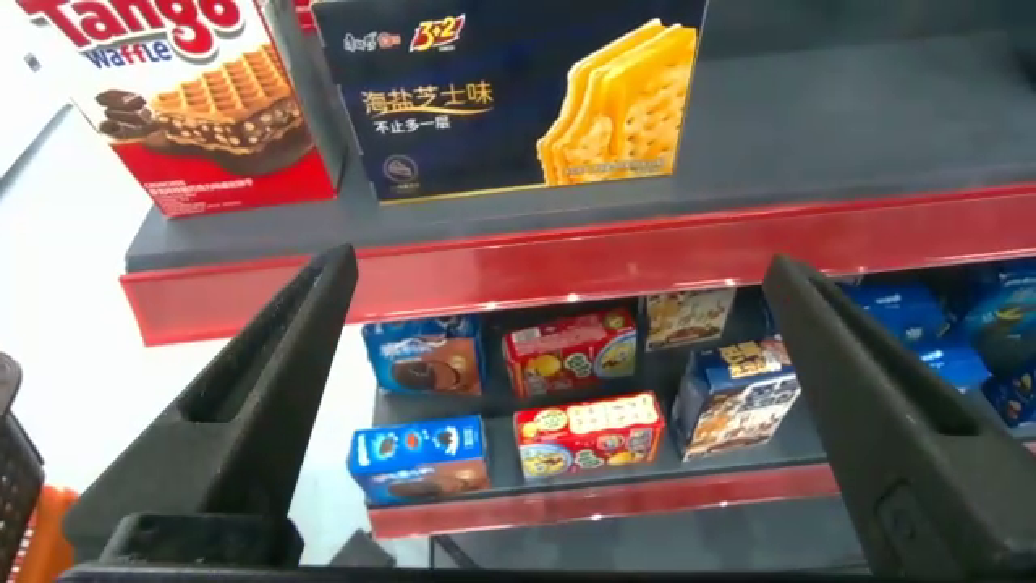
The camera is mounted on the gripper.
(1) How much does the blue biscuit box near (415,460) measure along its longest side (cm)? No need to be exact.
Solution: 13 centimeters or so.
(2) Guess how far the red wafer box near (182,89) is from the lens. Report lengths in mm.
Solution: Roughly 226 millimeters.
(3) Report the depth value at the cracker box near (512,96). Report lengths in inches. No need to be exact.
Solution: 9 inches or so.
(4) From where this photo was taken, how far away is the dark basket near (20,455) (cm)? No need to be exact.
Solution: About 30 centimeters from the camera.
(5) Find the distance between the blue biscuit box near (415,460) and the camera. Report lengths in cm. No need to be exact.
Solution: Approximately 49 centimeters.
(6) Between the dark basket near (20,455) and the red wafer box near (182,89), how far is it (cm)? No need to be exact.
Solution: I'd say 24 centimeters.
